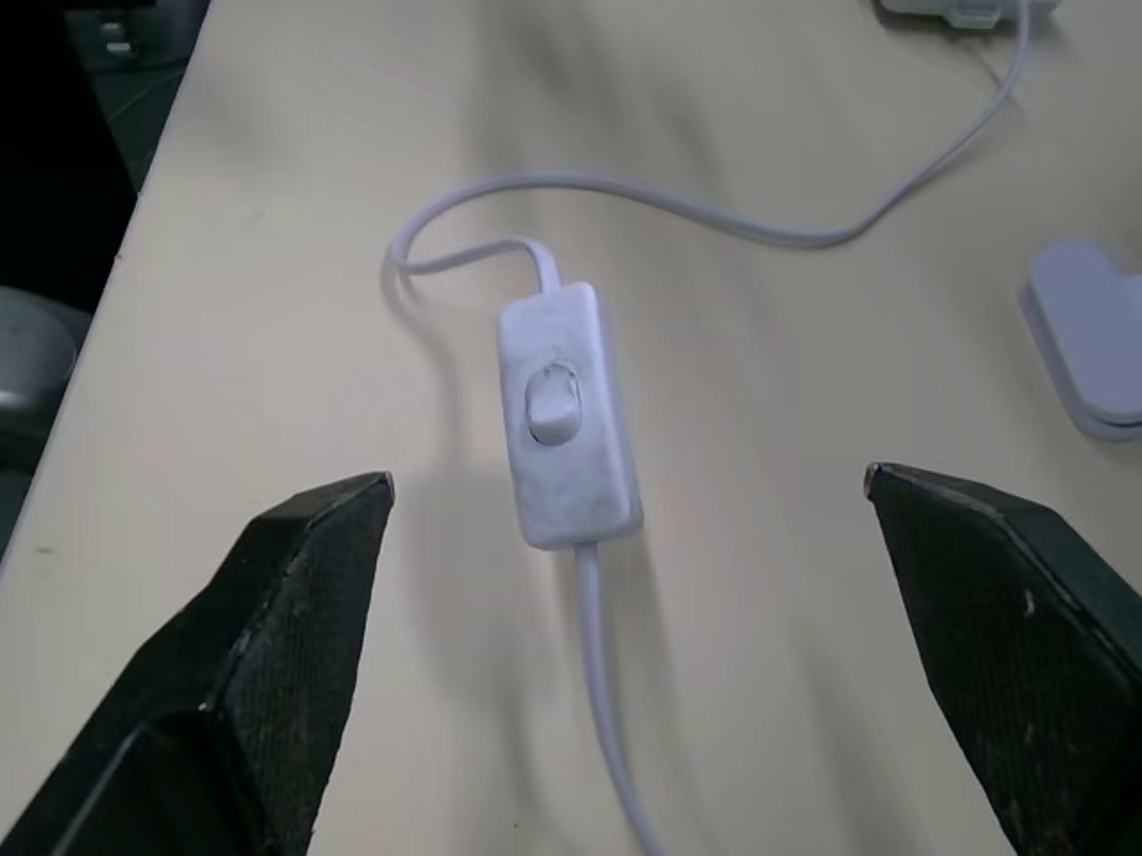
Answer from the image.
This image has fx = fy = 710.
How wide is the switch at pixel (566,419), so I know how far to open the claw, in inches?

0.5 inches

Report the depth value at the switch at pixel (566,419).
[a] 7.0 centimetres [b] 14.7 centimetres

b

